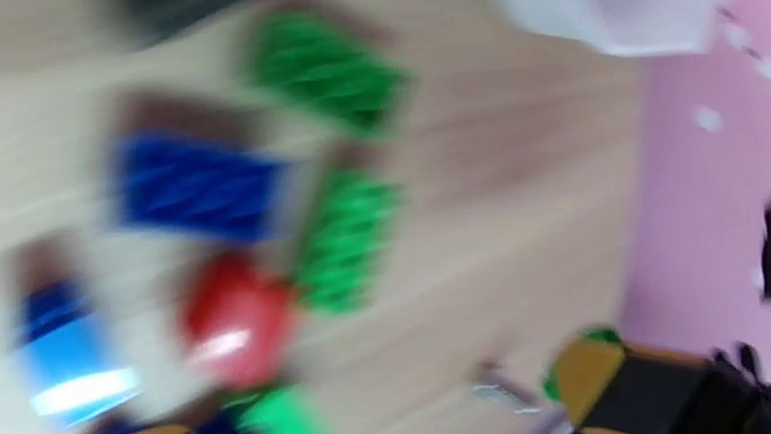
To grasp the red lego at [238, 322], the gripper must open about 1.6 in.
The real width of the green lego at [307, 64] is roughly 1.2 in.
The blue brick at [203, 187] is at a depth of 6.9 in.
